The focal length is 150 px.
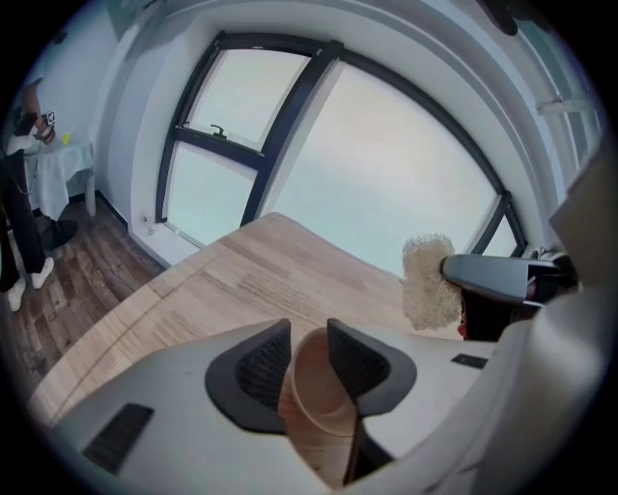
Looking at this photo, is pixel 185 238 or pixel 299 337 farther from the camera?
pixel 185 238

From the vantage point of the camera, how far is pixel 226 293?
183mm

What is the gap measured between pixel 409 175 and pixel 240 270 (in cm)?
99.7

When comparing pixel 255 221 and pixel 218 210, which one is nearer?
pixel 255 221

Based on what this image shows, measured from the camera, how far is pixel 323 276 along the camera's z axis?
13.46 inches

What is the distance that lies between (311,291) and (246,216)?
0.737 meters

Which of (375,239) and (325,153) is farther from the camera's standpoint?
(375,239)

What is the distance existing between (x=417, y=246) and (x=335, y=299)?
204 mm

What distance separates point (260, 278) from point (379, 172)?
0.865m

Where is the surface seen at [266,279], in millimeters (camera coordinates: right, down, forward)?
(-72, 62, 246)

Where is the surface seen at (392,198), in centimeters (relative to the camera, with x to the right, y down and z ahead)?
(51.6, -28.2, 79.5)

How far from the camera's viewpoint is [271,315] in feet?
0.624

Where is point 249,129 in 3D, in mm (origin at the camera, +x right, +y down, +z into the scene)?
(-364, -723, 731)

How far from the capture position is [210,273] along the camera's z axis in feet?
0.641

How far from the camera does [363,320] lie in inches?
10.49

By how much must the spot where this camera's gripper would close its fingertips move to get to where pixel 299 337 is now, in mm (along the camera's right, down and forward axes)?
(-19, 74, 69)

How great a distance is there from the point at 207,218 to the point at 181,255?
363 millimetres

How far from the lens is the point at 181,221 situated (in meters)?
1.009

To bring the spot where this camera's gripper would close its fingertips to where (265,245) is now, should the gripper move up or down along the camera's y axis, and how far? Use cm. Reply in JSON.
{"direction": "up", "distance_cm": 5.3}

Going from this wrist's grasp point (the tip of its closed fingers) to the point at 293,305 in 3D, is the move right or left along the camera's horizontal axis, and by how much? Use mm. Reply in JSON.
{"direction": "left", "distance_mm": 32}

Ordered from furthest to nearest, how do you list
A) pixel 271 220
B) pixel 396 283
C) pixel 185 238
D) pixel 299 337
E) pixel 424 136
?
pixel 185 238, pixel 424 136, pixel 396 283, pixel 271 220, pixel 299 337

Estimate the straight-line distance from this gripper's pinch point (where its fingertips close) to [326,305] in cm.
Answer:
16.4

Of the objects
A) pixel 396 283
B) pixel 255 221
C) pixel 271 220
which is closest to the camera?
pixel 255 221

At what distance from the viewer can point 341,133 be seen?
2.320 feet

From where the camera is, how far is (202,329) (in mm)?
128

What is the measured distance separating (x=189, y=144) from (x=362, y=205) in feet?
4.252

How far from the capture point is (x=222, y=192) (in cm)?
87.2
